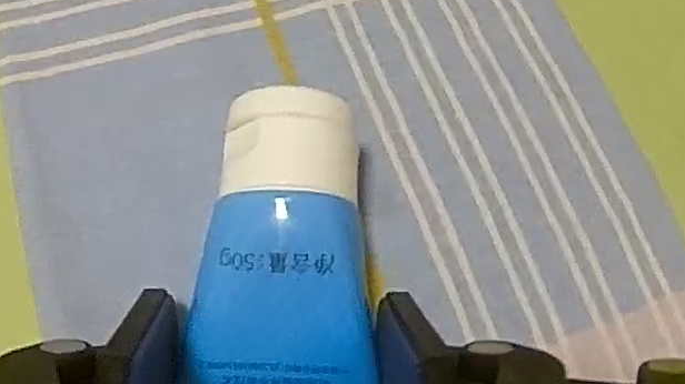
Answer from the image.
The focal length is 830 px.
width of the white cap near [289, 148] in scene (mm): 26
